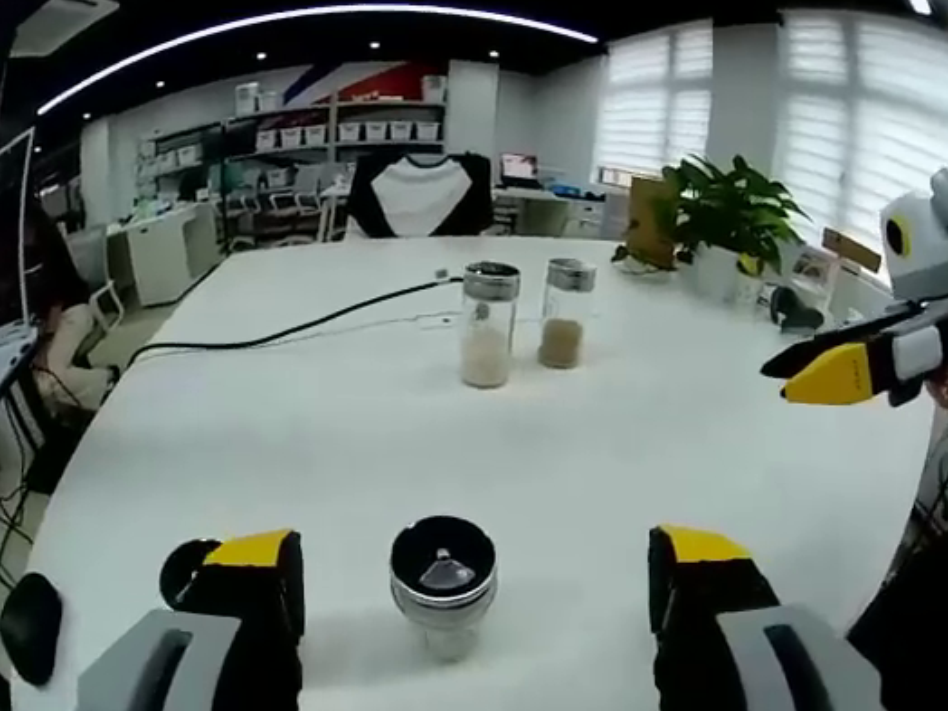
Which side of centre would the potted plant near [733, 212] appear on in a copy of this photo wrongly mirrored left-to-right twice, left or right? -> Right.
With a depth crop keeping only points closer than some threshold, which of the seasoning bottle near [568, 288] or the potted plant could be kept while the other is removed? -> The seasoning bottle.
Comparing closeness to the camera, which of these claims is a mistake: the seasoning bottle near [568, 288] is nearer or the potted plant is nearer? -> The potted plant is nearer.
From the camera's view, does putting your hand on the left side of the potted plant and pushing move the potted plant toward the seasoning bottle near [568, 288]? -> No.
